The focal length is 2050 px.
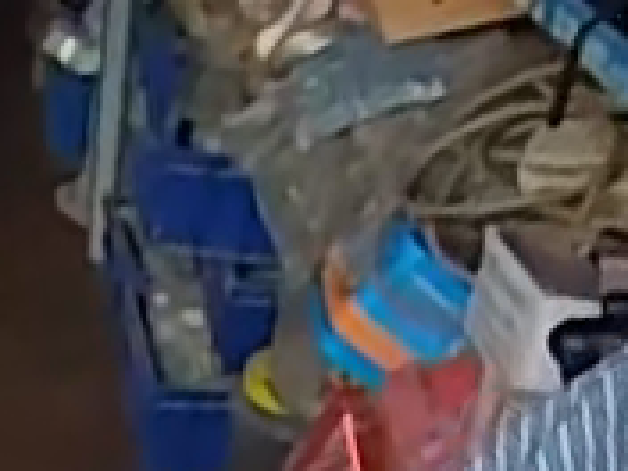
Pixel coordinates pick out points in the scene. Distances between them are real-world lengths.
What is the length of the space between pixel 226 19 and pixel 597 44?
39.16 inches

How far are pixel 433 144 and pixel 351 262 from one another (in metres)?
0.102

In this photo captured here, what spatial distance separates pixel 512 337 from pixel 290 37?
57.1cm

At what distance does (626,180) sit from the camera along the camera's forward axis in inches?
49.11

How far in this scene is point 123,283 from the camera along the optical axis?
94.03 inches

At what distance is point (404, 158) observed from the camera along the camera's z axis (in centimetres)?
147.3

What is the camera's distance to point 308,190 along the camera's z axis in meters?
1.527

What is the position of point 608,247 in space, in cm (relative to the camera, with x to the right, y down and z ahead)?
(16.8, 0.7, 117.3)

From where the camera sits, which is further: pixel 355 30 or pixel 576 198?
pixel 355 30

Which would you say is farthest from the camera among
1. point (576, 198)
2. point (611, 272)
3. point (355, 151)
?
point (355, 151)

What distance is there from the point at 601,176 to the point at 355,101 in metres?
0.300

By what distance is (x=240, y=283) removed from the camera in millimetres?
2155

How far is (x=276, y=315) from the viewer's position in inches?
82.46

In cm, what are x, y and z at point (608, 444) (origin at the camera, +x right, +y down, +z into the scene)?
(4.6, 3.3, 32.2)

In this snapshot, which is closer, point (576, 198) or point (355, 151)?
point (576, 198)

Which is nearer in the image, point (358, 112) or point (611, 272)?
point (611, 272)

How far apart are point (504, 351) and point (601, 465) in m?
0.795

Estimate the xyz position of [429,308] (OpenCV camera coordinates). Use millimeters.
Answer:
(76, 48, 1357)

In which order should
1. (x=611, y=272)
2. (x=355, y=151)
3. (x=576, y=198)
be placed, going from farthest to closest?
(x=355, y=151), (x=576, y=198), (x=611, y=272)

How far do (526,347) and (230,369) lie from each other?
3.659 ft

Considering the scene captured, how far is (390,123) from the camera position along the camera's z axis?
1505 mm

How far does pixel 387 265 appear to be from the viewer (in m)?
1.370

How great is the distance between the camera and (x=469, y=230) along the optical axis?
1.331 m
